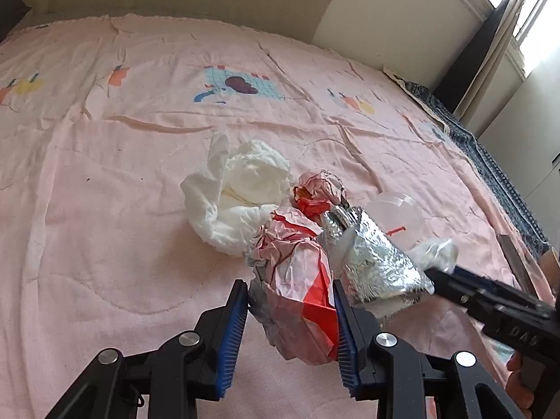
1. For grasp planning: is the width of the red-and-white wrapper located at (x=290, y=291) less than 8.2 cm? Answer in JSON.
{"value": true}
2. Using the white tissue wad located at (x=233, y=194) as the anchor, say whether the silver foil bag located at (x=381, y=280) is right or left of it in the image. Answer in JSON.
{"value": "right"}
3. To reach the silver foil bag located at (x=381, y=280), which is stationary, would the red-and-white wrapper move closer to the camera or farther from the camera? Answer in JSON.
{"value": "farther"}
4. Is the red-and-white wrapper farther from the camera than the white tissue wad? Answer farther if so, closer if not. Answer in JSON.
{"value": "closer"}
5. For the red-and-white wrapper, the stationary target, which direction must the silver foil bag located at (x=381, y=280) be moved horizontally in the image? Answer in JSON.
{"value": "left"}
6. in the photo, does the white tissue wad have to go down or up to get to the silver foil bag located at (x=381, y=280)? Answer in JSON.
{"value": "down"}
